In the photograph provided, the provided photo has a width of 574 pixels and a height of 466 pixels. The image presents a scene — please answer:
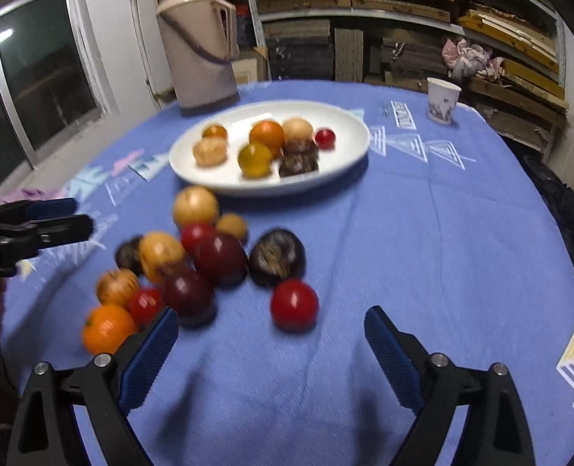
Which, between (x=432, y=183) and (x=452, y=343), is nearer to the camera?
(x=452, y=343)

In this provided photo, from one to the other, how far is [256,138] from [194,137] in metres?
0.125

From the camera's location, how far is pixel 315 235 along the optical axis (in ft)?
0.694

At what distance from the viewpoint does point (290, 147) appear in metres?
0.268

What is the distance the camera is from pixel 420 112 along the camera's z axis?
42.4 cm

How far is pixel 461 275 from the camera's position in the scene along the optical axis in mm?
164

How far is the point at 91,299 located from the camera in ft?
0.582

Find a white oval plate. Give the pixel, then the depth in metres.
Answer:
(347, 148), 0.294 metres

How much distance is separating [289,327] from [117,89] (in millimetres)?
1625

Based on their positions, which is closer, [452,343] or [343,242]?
[452,343]

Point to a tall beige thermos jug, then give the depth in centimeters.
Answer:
(203,48), 38.4 centimeters

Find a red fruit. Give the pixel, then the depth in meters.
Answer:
(295, 305), 0.142 meters

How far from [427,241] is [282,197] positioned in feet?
0.488

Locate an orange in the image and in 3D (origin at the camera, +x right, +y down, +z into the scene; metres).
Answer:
(109,327), at (-0.118, 0.063, 0.124)

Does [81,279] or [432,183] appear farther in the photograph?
[432,183]

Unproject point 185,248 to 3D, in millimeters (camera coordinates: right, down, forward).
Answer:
(-83, 12, 190)

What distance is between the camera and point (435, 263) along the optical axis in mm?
177

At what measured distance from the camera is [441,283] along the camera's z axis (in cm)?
16.3

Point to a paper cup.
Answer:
[443,100]

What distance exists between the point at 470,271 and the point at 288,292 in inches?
6.20

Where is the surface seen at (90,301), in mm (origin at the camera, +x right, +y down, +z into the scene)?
(-191, 66, 176)

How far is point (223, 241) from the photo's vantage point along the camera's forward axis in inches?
6.69
